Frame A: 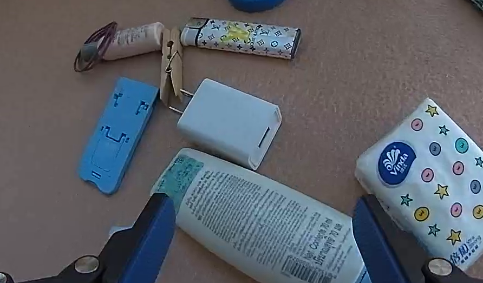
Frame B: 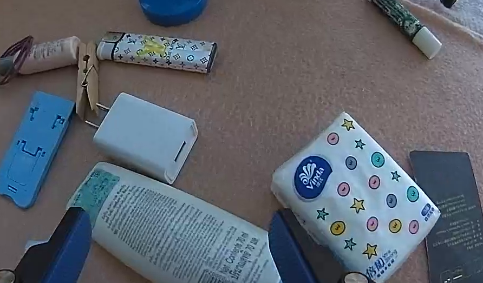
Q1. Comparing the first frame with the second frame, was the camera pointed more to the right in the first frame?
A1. no

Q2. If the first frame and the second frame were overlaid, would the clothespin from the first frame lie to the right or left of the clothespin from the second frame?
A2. right

